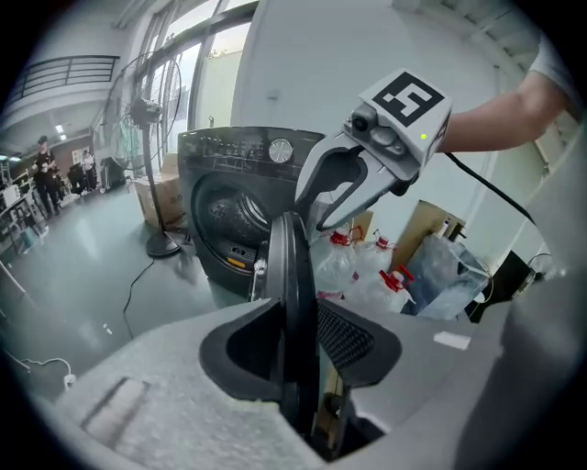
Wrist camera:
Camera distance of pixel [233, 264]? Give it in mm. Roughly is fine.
644
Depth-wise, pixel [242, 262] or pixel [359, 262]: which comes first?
pixel [242, 262]
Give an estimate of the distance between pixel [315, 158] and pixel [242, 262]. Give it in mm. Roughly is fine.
587
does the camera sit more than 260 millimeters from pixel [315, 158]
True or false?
False
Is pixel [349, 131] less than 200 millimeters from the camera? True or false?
True
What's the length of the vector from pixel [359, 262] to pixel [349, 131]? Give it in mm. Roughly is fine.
770
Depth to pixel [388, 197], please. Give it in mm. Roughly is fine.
935
